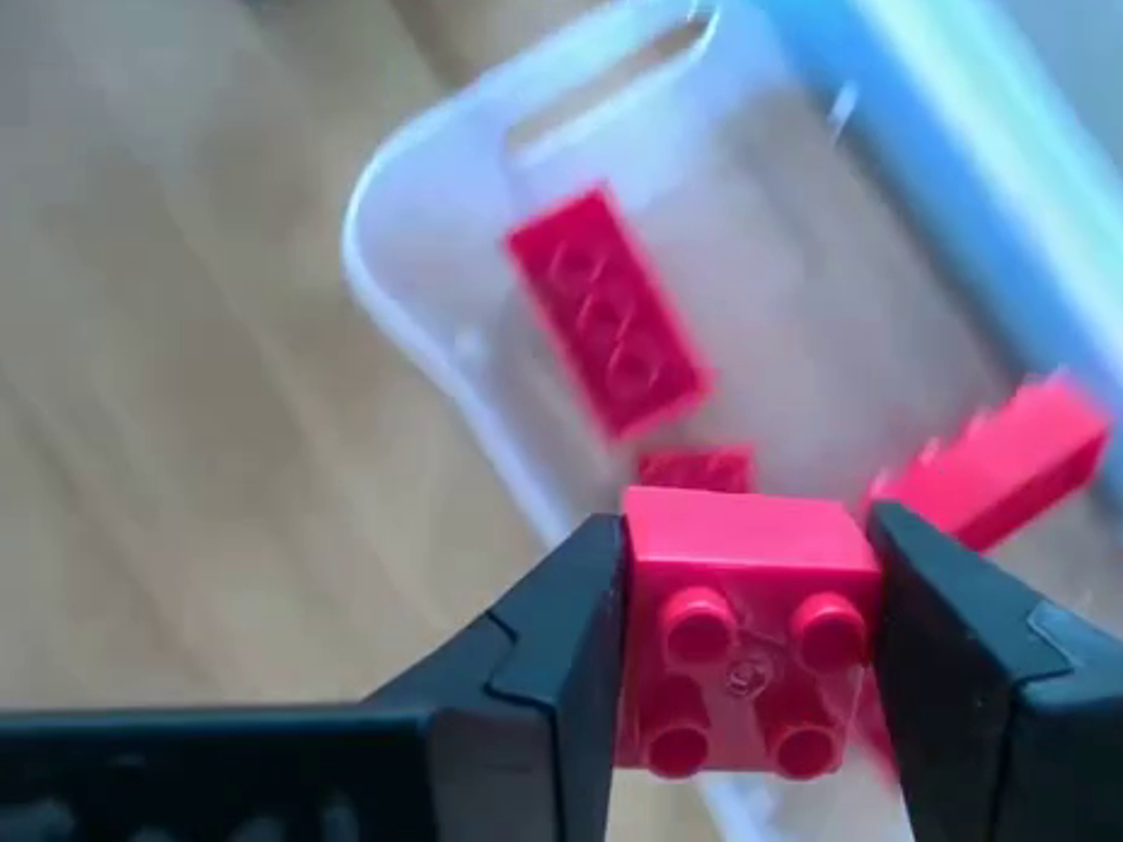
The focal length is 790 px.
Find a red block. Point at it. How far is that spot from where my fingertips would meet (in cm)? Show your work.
Where the fingertips would meet: pixel (739, 544), depth: about 10.9 cm
Red block: pixel (596, 296), depth: about 20.6 cm
Ahead = object depth - fingertip depth = 20.6 - 10.9 = 9.7 cm
Right of the fingertips: about -2.8 cm
Down from the fingertips: about -4.8 cm
Straight-line distance = sqrt(ahead^2 + right^2 + down^2) = sqrt(9.7^2 + (-2.8)^2 + (-4.8)^2) = 11.2 cm
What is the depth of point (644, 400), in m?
0.204
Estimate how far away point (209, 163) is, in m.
0.232
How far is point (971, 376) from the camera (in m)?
0.231
